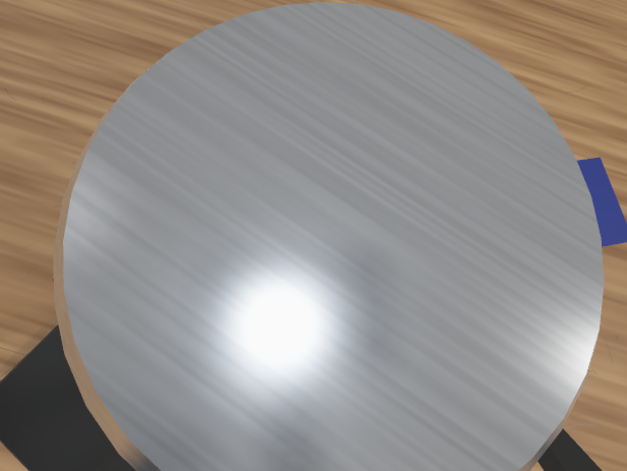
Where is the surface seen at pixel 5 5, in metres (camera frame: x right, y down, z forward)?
(-0.172, -0.128, 0.167)

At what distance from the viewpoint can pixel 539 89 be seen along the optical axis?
0.577ft

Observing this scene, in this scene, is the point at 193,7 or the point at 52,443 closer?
the point at 52,443

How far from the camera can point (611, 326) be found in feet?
0.48

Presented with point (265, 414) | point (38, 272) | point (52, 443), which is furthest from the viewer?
point (38, 272)

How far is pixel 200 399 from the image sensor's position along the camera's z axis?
0.03 meters

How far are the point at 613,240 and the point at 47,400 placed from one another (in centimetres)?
23.5

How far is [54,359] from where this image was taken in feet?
0.40

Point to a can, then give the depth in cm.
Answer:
(328, 256), 3.5 cm

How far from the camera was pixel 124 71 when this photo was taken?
16.3cm

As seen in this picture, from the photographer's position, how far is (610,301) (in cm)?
15.0

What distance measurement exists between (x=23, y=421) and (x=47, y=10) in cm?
20.8

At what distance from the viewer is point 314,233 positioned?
0.118ft

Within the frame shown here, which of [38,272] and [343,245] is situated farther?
[38,272]

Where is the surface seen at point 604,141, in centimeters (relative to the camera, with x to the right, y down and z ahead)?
(17.0, -5.5, 17.0)

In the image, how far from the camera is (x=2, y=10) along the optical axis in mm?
167

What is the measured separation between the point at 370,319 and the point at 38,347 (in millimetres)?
154

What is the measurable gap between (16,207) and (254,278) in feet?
0.57
